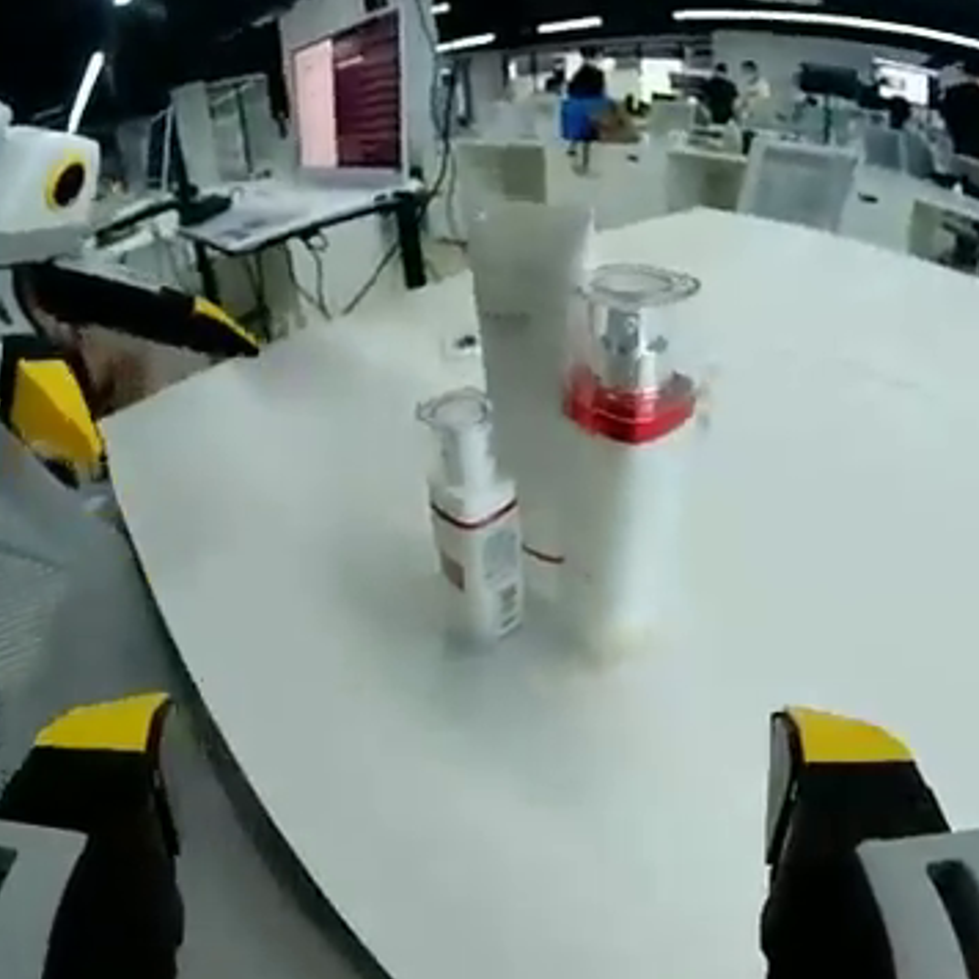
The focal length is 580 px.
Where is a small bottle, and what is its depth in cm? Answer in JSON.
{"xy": [471, 499], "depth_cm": 21.3}
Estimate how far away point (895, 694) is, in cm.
19.5
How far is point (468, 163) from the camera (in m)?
3.48
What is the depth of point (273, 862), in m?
0.19
